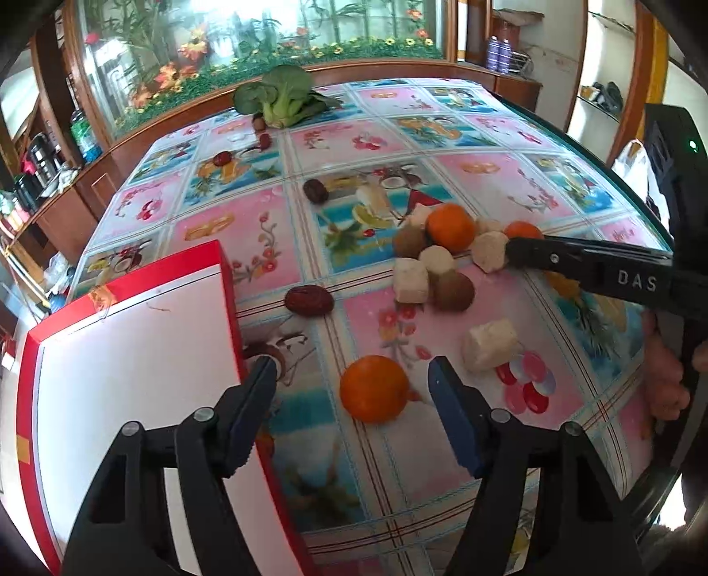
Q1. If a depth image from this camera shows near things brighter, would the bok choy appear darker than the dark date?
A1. yes

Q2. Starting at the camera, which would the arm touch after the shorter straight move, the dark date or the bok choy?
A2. the dark date

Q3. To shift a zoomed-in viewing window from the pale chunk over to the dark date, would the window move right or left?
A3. left

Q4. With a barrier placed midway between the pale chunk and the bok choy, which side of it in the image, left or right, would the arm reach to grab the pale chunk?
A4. right

